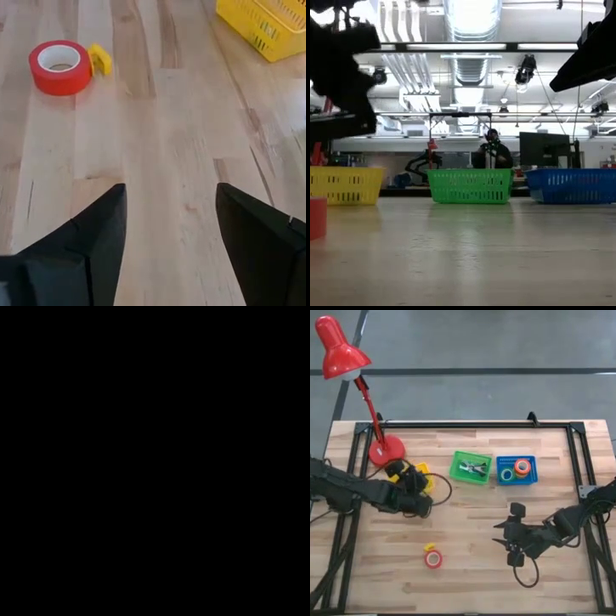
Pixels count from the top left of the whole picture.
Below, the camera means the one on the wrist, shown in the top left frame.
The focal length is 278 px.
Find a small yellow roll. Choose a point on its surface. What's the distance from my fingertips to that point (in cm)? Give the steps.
Where the fingertips would meet: pixel (177, 200), depth ≈ 10.9 cm
Small yellow roll: pixel (100, 60), depth ≈ 30.6 cm
Ahead = object depth - fingertip depth = 30.6 - 10.9 = 19.7 cm
Right of the fingertips ≈ -6.6 cm
Down from the fingertips ≈ -12.1 cm
Straight-line distance = sqrt(ahead^2 + right^2 + down^2) = sqrt(19.7^2 + (-6.6)^2 + (-12.1)^2) = 24.0 cm
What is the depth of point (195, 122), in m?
0.292
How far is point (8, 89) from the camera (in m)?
0.288
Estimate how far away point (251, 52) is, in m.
0.368
